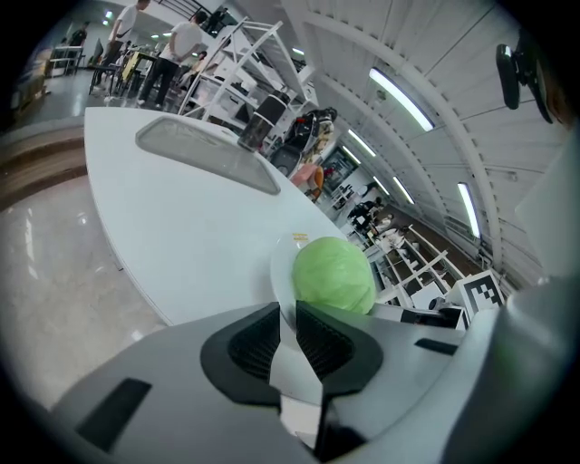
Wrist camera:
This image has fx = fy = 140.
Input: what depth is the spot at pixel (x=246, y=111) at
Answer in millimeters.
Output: 4457 millimeters.
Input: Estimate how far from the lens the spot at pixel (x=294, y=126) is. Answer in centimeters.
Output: 129.5 centimeters.
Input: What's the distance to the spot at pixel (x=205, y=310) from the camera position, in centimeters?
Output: 10.1 centimeters.
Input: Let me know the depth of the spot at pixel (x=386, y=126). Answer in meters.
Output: 2.386 meters.
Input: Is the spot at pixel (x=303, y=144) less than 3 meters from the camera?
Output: Yes.
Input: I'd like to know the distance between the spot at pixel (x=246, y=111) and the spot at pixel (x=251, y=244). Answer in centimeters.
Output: 686.3 centimeters.
